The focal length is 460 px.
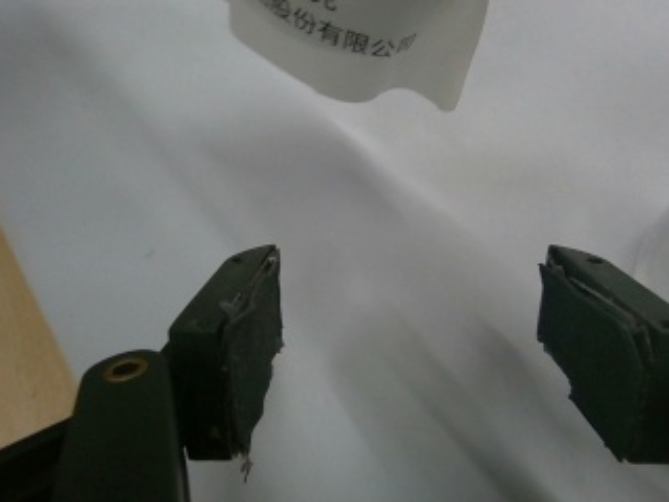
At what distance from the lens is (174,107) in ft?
0.622

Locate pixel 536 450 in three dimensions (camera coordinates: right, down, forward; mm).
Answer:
(49, 48, 106)

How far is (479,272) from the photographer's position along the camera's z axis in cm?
13.3

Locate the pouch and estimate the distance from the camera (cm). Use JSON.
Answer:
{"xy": [358, 47], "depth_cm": 10.6}

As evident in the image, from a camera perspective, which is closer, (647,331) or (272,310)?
(647,331)

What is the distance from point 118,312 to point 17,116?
4.52 inches

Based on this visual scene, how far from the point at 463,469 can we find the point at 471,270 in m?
0.055

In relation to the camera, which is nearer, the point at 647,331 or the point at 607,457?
the point at 647,331

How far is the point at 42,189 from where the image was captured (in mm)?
173

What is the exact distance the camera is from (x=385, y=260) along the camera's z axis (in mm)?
139

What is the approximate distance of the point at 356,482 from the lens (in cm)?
10.8

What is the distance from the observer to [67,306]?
0.473ft

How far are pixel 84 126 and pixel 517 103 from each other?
17.2cm

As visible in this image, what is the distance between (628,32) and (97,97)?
0.754 ft

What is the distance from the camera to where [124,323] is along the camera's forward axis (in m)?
0.139

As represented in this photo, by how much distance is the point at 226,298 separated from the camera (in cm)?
7.6

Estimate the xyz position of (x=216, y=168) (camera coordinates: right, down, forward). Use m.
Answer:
(-0.042, -0.030, 0.169)

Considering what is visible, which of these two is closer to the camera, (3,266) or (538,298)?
(538,298)
